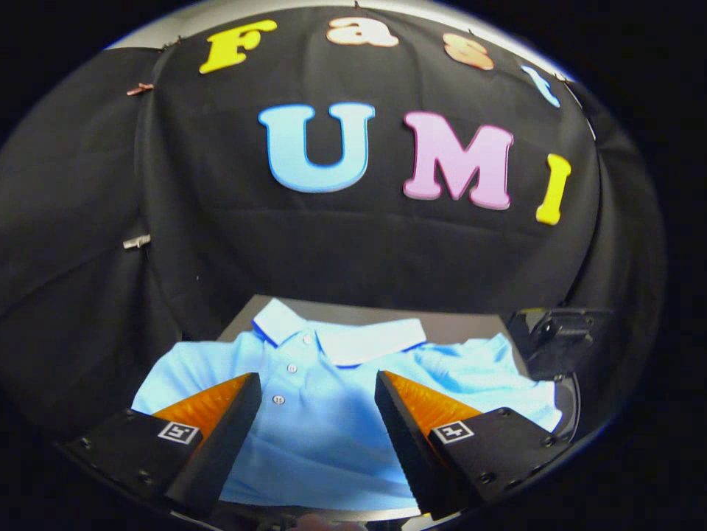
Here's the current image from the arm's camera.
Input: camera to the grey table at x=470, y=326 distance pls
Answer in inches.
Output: approx. 11.5 inches
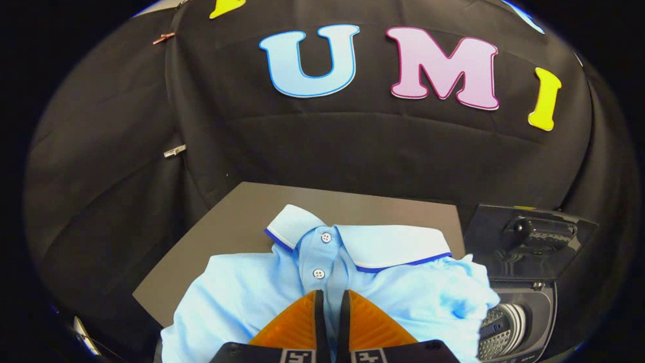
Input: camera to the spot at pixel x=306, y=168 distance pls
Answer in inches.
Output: approx. 31.9 inches
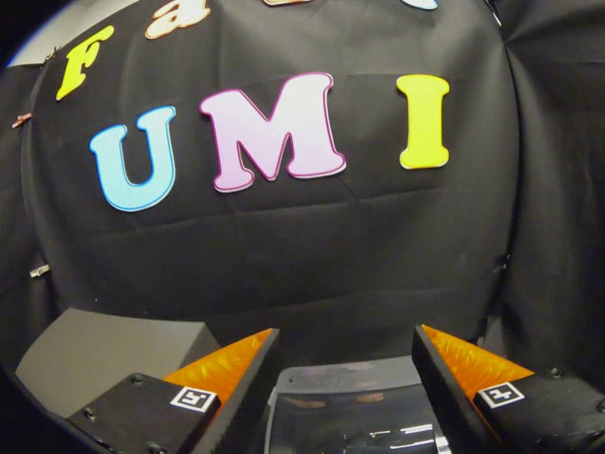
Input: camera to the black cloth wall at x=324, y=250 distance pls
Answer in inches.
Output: approx. 31.0 inches
